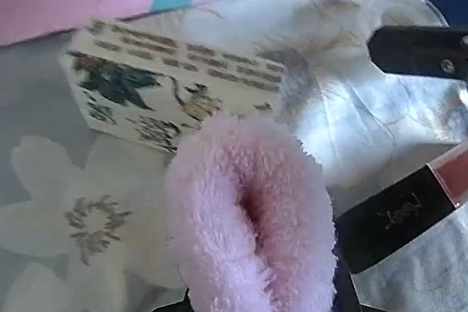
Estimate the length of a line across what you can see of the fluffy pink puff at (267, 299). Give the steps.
Actual span ~ 3.1 cm
Opposite edges: (193, 309), (334, 290)
Span in the image = sqrt((334 - 193)**2 + (309 - 290)**2) = 142 px
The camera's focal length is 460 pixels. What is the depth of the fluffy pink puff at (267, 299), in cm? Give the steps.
Distance from the camera = focal length * actual span / span in the image = 460 * 3.1 / 142 = 10.0 cm
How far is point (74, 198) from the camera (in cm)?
15.5
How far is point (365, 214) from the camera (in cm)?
16.8
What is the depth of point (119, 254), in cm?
15.2
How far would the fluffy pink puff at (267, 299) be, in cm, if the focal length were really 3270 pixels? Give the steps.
Distance from the camera = focal length * actual span / span in the image = 3270 * 3.1 / 142 = 71.4 cm
